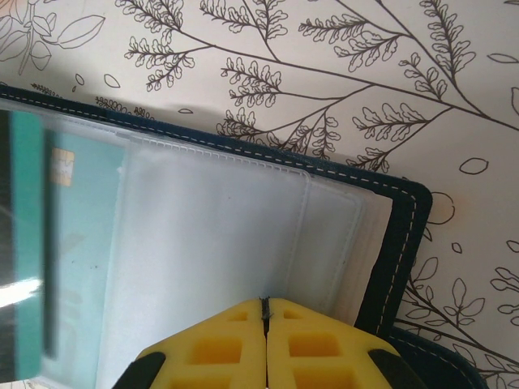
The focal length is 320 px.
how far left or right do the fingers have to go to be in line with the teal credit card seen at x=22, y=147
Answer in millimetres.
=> Should be 72 millimetres to the left.
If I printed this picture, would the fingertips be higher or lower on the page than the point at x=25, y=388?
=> In the picture, the fingertips appear higher than the point at x=25, y=388.
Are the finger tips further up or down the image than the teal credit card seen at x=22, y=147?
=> The finger tips are further down in the image.
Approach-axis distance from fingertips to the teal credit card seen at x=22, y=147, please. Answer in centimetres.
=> The teal credit card seen at x=22, y=147: 2.2 centimetres.
